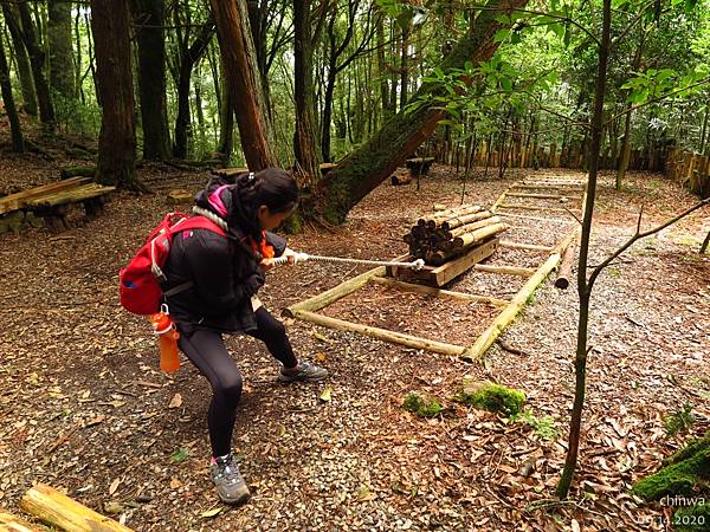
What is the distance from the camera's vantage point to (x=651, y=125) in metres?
13.1

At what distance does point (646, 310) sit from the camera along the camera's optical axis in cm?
451

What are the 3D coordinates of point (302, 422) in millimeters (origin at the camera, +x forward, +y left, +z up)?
(2994, 336, -1000)

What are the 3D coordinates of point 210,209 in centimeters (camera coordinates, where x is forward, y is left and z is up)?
(241, 74, 29)

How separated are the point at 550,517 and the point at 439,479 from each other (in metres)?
0.55

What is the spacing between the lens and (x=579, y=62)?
41.0ft

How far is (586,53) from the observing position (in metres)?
12.2

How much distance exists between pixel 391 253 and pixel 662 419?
4.13 meters

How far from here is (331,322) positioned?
14.2ft

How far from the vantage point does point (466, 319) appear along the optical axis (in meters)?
4.44

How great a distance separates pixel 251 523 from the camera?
2252mm

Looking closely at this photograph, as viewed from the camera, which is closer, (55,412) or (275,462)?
(275,462)

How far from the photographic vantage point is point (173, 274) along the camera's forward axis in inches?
96.1

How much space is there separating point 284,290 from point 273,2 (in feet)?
28.0

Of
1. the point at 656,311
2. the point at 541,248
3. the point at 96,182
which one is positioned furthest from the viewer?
the point at 96,182

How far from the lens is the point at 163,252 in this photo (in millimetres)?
2389

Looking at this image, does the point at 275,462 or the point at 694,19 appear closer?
the point at 275,462

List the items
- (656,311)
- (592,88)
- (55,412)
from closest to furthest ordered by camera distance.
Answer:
(55,412), (656,311), (592,88)

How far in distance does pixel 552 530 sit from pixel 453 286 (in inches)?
133

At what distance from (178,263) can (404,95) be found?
13246mm

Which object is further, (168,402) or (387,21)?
(387,21)

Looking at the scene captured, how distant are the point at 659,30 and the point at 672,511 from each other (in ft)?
40.6

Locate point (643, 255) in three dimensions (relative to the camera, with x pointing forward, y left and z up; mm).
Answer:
(6164, -3783, 132)
